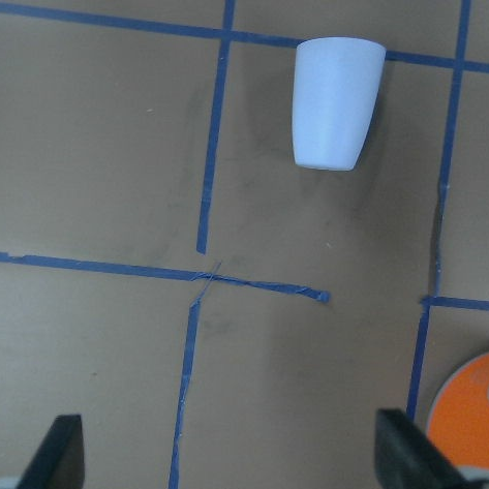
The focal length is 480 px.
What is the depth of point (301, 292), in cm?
49.6
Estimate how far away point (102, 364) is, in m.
0.49
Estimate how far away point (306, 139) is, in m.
0.43
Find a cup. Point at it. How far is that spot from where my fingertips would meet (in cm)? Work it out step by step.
Where the fingertips would meet: pixel (226, 422), depth ~ 16.0 cm
Cup: pixel (338, 69), depth ~ 41.4 cm
Ahead = object depth - fingertip depth = 41.4 - 16.0 = 25.4 cm
Right of the fingertips ~ 11.6 cm
Down from the fingertips ~ -21.3 cm
Distance = sqrt(ahead**2 + right**2 + down**2) = sqrt(25.4**2 + 11.6**2 + (-21.3)**2) = 35.1 cm
